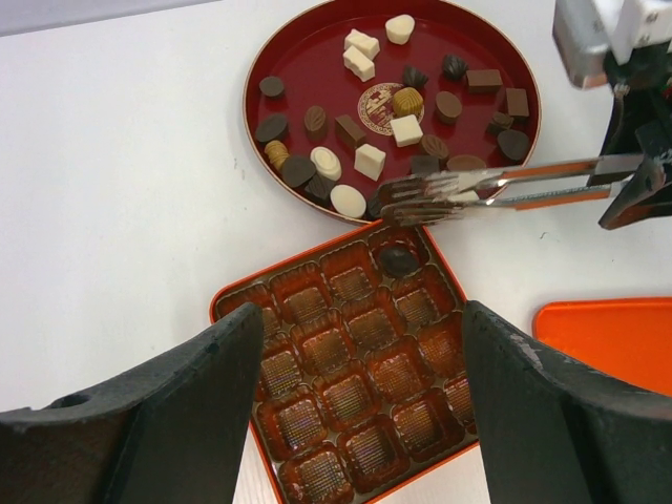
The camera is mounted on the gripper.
gripper advance to level with the chocolate at 485,79 (centimetres) ... 36.5
finger-to-red plate at 299,57 gap (centimetres) ... 43.3
lateral correction for the chocolate at 485,79 (centimetres) ... right by 12.9
